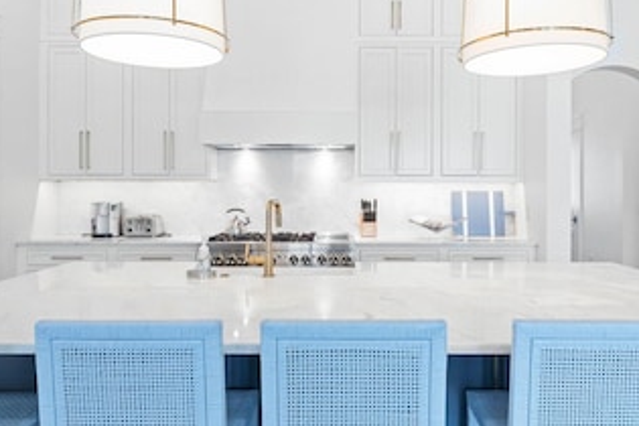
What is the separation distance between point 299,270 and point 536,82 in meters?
2.33

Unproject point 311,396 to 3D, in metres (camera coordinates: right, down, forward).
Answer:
(-0.02, 0.41, 1.55)

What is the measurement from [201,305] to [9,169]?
10.4 feet

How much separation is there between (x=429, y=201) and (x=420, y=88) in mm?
855

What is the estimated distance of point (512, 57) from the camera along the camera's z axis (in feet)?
7.21

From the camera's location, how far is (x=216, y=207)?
17.1ft

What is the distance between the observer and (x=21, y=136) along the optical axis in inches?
188

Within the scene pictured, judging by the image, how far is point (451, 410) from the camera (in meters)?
2.05

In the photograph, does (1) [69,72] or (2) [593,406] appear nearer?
(2) [593,406]

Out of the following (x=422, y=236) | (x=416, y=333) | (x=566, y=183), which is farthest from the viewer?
(x=422, y=236)

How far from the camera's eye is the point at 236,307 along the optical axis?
2.06 m

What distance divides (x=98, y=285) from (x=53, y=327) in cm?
105

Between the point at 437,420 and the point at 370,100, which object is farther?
the point at 370,100

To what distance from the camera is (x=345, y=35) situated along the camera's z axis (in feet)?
15.3

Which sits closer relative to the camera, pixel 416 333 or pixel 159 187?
pixel 416 333

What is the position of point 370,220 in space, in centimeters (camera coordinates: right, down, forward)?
(37, 5, 498)

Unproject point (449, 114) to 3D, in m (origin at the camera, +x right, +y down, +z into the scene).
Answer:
(0.94, -0.71, 4.89)

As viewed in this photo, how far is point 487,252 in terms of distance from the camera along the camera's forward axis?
4.70 m

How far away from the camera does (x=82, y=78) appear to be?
16.3 ft

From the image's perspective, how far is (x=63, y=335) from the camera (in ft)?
4.99

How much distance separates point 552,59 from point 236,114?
9.06 ft

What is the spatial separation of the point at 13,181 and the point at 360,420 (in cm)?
392

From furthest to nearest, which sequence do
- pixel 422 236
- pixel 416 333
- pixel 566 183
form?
pixel 422 236 → pixel 566 183 → pixel 416 333
